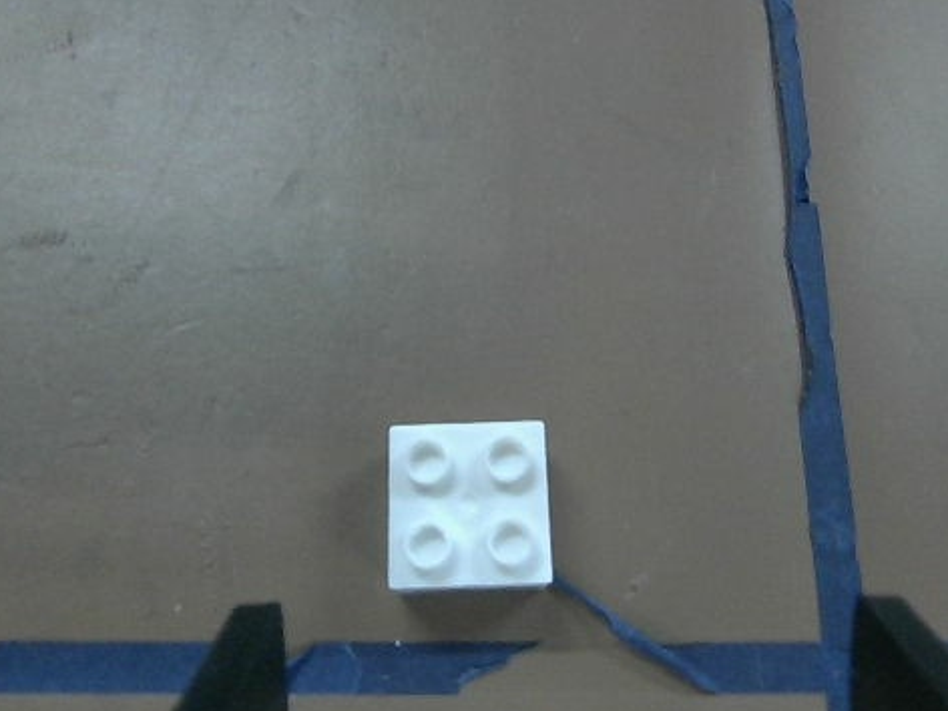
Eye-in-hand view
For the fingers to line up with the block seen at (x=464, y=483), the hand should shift 18 millimetres to the left.
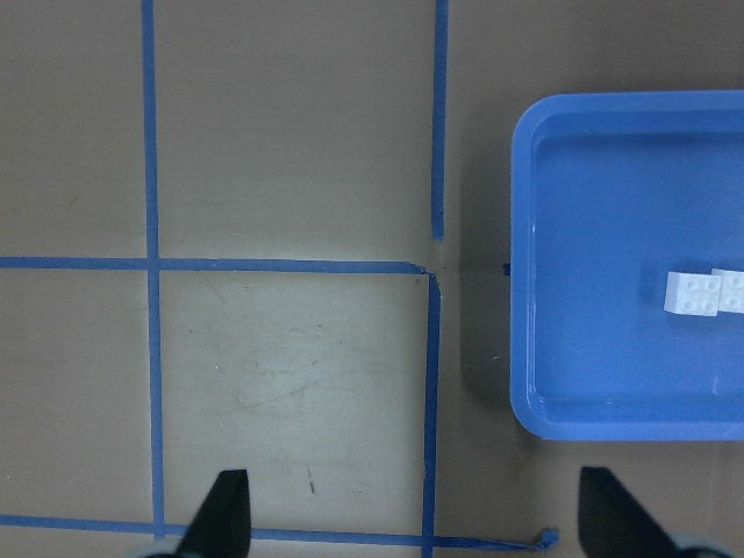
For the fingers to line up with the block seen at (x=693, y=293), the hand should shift 235 millimetres to the right.
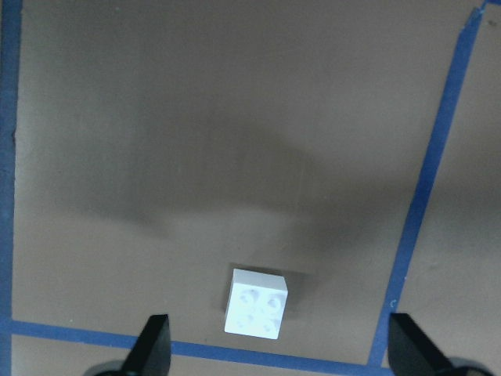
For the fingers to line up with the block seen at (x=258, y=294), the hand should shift 9 millimetres to the left.
